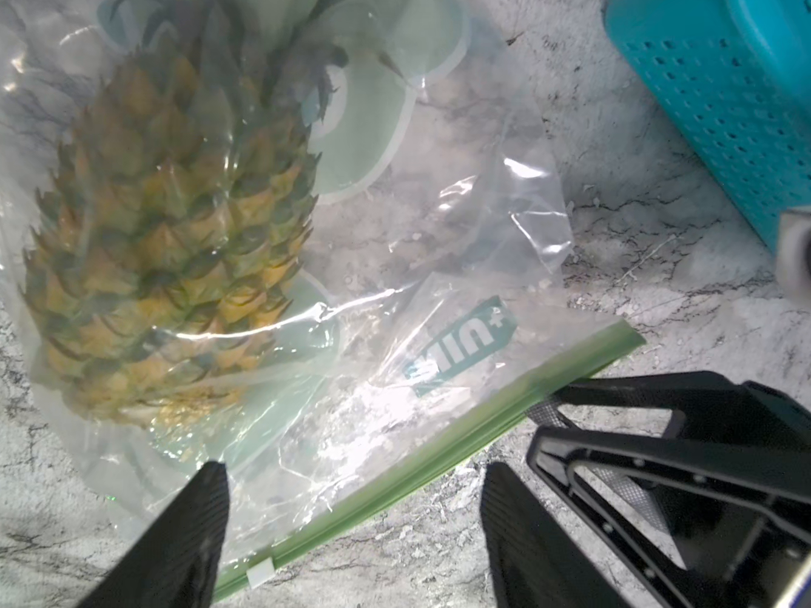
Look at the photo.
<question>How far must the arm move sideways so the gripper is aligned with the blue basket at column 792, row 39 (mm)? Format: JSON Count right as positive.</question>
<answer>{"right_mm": 151}</answer>
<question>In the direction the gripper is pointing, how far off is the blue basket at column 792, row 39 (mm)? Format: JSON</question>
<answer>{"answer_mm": 92}</answer>
